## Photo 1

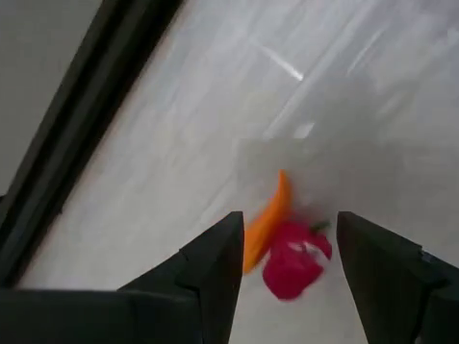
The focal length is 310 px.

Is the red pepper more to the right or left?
right
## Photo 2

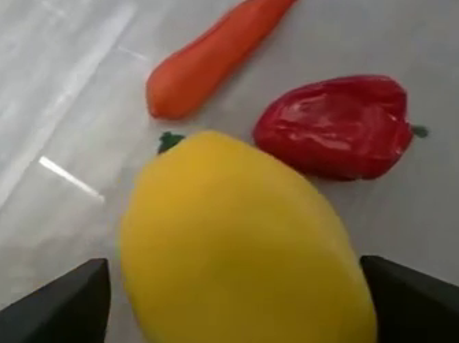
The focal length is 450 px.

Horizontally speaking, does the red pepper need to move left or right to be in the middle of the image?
left
